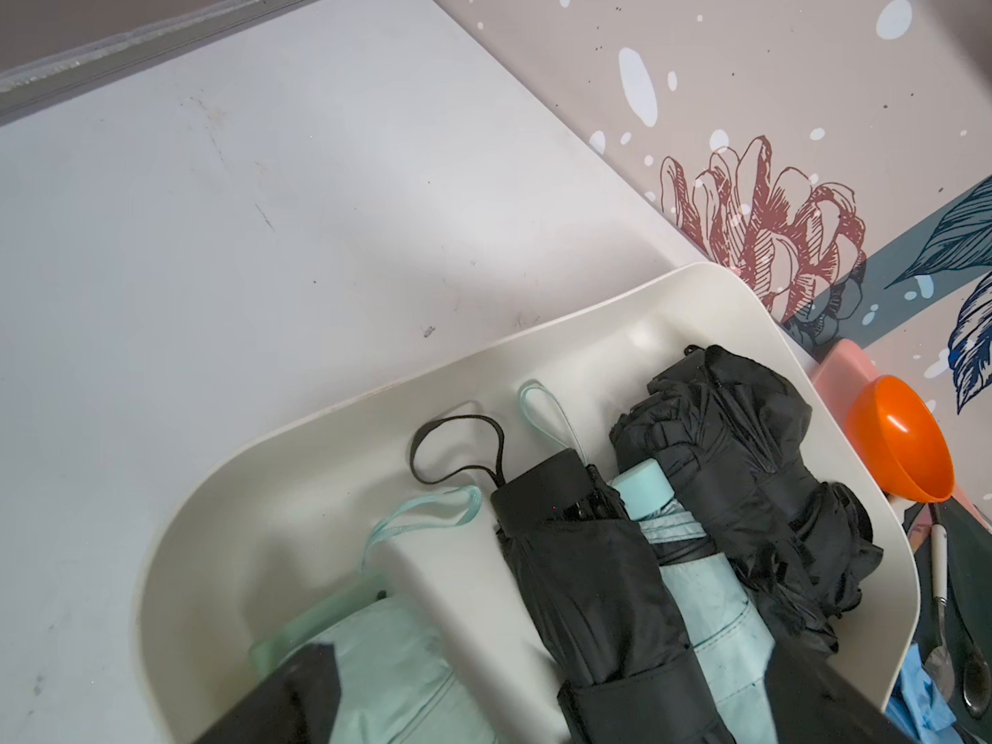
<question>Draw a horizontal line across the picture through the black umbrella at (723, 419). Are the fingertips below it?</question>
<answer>yes</answer>
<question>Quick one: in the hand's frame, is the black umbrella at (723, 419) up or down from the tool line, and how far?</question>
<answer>down 49 mm</answer>
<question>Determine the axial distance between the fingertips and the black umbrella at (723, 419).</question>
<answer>185 mm</answer>
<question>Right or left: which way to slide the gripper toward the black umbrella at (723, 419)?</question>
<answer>right</answer>
